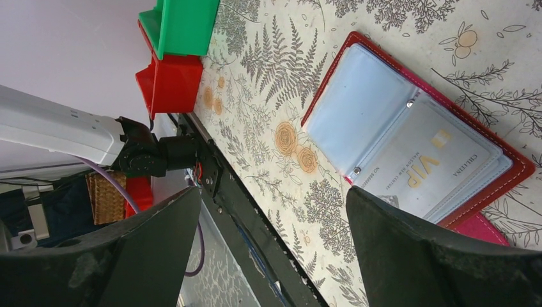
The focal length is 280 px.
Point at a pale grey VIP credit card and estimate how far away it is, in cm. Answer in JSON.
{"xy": [429, 157], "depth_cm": 18.5}
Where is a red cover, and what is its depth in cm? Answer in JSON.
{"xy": [522, 169], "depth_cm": 15.2}
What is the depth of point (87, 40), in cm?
57.8
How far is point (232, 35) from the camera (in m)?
0.39
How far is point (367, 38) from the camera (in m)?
0.22
